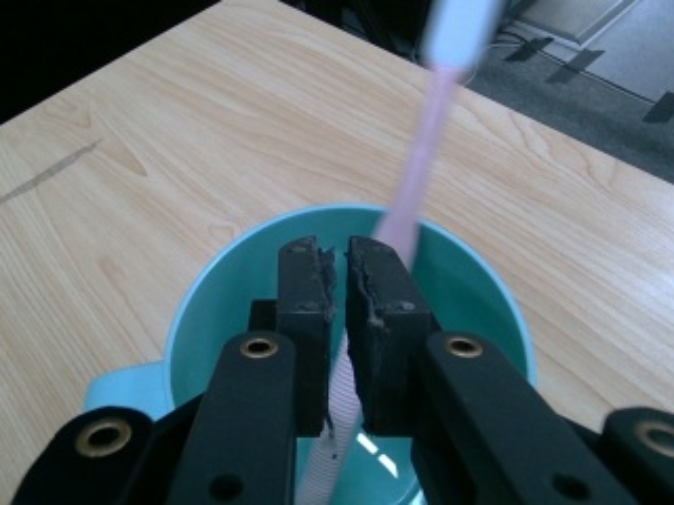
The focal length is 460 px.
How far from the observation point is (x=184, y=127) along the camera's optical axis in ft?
0.993

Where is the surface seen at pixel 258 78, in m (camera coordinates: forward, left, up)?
(0.330, 0.058, 0.127)

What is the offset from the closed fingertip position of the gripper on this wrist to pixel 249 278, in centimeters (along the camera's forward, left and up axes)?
(2.7, 2.6, -0.2)

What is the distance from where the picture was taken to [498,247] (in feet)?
0.807

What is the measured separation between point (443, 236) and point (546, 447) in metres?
0.079

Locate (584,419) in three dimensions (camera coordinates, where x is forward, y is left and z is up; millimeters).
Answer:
(198, -102, -69)

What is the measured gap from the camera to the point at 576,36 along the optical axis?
1.452 metres

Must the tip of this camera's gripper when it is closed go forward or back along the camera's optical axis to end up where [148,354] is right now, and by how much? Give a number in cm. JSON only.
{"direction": "forward", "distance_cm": 10.1}

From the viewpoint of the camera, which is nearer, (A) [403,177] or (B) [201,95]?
(A) [403,177]

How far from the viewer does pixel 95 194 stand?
0.889 ft

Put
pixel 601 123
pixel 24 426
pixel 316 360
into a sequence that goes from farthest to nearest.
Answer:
pixel 601 123, pixel 24 426, pixel 316 360

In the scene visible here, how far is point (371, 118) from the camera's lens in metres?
0.304

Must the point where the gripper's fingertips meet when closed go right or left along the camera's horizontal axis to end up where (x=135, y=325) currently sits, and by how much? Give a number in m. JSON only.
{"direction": "left", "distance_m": 0.100}

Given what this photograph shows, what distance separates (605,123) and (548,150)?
45.24 inches

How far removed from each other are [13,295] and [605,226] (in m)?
0.319

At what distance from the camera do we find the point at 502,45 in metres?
1.441

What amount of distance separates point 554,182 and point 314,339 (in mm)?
237

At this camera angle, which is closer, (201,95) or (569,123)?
(201,95)

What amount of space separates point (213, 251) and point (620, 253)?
0.689ft

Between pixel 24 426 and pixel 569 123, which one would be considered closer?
pixel 24 426

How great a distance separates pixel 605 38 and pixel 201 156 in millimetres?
1571

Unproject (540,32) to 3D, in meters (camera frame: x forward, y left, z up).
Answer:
(1.471, -0.625, 0.683)

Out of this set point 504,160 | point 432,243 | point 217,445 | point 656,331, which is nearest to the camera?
point 217,445

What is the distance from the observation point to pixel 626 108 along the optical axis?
127.3 cm

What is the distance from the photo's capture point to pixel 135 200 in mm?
268

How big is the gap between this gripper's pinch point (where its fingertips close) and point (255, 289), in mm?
37

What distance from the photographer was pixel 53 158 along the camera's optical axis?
0.289m
